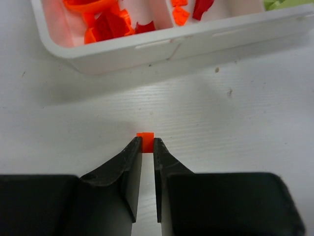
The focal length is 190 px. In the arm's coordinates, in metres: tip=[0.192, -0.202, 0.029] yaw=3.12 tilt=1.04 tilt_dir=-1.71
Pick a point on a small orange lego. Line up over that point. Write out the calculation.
Small orange lego: at (145, 139)
Spot straight below the gripper: (150, 141)
Gap right in the image ≈ -0.004 m
Gap up in the image ≈ 0.001 m
Image right, in the arm's axes = (cos(yaw), sin(yaw)) = (cos(3.12), sin(3.12)) = (-1.000, 0.022)
Image up, in the arm's axes = (-sin(yaw), cos(yaw)) = (-0.022, -1.000)
Move = gap right · image right + gap up · image up = -0.004 · (-1.000, 0.022) + 0.001 · (-0.022, -1.000) = (0.004, -0.001) m
Target = tip + move = (0.192, -0.202) + (0.004, -0.001) = (0.196, -0.203) m
Length of the move = √(0.004² + (-0.001)²) = 0.004 m
Lined up already (within 0.02 m)? 0.004 < 0.02, so yes
